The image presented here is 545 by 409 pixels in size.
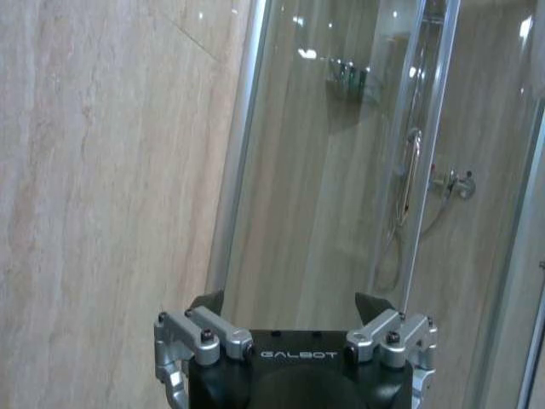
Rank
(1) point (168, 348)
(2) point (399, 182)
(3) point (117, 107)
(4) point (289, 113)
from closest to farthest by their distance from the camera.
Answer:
(1) point (168, 348) < (3) point (117, 107) < (2) point (399, 182) < (4) point (289, 113)

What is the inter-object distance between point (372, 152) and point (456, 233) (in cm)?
86.7

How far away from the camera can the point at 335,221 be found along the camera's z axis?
638mm

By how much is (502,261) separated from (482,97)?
0.533m

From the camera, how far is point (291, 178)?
685mm

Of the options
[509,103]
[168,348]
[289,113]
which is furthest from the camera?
[509,103]

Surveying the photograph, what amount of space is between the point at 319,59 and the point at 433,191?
2.891 feet

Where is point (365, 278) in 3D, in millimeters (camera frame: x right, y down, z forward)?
(195, 117, 599)

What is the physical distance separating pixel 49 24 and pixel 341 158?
54.0 centimetres

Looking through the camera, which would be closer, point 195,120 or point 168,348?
point 168,348

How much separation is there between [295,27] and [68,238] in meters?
0.593

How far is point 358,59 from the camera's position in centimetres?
63.4

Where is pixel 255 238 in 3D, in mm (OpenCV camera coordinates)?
(-54, 61, 715)

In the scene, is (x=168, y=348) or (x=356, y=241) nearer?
(x=168, y=348)

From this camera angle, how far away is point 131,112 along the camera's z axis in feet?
1.589

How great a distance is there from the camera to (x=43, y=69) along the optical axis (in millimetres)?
371

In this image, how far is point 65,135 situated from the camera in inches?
15.87

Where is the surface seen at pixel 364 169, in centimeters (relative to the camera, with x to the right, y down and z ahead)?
(19.8, -6.1, 61.5)

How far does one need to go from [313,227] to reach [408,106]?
0.924 ft

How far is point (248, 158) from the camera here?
28.60 inches

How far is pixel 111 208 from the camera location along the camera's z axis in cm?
47.9

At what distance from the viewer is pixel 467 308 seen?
3.895 ft

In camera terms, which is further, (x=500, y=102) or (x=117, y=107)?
(x=500, y=102)
